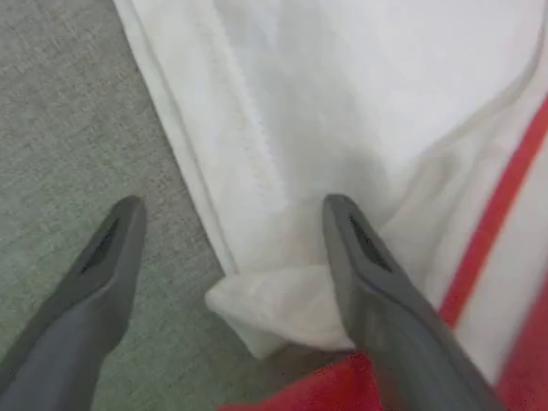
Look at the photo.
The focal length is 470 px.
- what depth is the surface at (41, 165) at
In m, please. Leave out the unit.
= 0.097
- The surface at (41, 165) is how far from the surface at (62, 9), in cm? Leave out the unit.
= 3.6
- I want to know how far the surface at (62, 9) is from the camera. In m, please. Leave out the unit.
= 0.098
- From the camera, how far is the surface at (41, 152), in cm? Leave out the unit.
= 9.7
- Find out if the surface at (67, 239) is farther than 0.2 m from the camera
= No.
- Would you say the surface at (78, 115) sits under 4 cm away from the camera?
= No.
